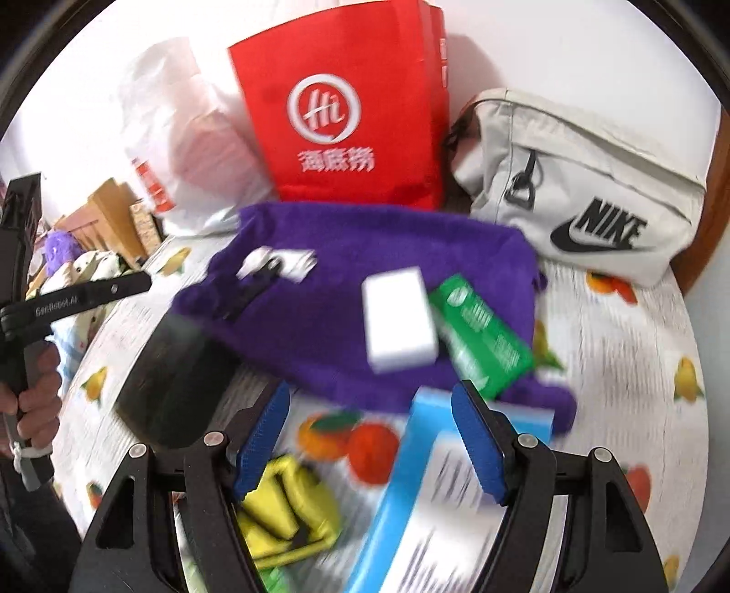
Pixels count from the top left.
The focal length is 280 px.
What distance separates the spot at pixel (x=334, y=126) from the camera (centimeters)? Answer in JSON.
=> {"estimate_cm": 25.5}
In this picture, how far from the camera is the spot at pixel (x=491, y=269) (centimeters)? Answer in JSON.
=> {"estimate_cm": 26.0}
Could you estimate how much farther the spot at pixel (x=198, y=390) is from the camera than the spot at pixel (x=519, y=445) (centimeters)? Answer in JSON.
=> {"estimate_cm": 13.0}
